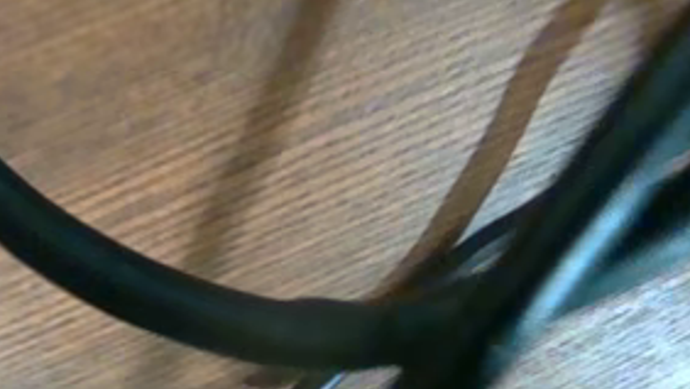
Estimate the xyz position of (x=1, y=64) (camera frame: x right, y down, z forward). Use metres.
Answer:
(-0.059, -0.022, 0.132)

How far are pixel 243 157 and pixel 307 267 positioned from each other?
27 millimetres

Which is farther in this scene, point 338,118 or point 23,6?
point 338,118

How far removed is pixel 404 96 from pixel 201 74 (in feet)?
0.129

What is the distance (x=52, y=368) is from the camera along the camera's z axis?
15.1 centimetres

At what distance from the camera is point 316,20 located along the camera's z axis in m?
0.145

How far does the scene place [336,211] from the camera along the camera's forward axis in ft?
0.518

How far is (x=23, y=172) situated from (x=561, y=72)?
0.346 ft

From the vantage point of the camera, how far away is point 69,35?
0.440 feet

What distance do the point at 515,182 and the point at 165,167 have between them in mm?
71

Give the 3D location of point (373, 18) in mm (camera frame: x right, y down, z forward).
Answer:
(5, -33, 149)

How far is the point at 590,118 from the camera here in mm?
168

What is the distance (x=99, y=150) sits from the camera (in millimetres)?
141

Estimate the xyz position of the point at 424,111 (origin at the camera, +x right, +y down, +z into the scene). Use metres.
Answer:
(0.015, -0.016, 0.157)

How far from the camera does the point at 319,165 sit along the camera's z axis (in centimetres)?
15.4

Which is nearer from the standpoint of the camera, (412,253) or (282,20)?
(282,20)

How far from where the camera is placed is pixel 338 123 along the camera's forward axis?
0.153 metres

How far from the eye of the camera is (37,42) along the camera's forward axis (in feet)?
0.436

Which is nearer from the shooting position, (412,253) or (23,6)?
(23,6)

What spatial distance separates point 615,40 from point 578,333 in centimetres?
6.5

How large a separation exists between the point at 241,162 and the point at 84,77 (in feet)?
0.106
